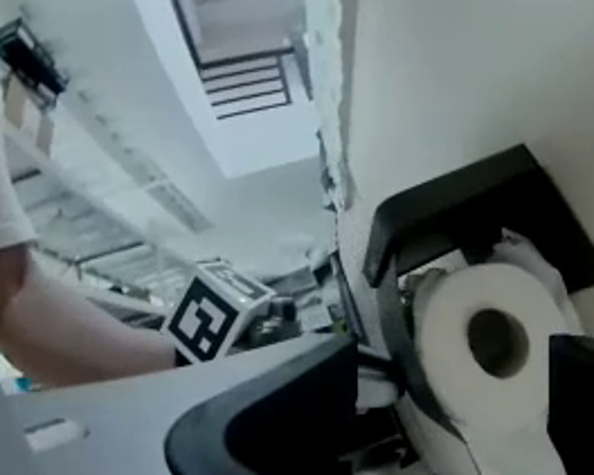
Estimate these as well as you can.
larger camera distance the surface at column 356, row 82 or the surface at column 291, row 237 = The surface at column 291, row 237
the surface at column 496, row 307 depth value = 166 millimeters
the surface at column 451, row 323 depth (from camera) = 169 millimeters
distant one of the surface at column 167, row 172, the surface at column 487, row 145 = The surface at column 167, row 172
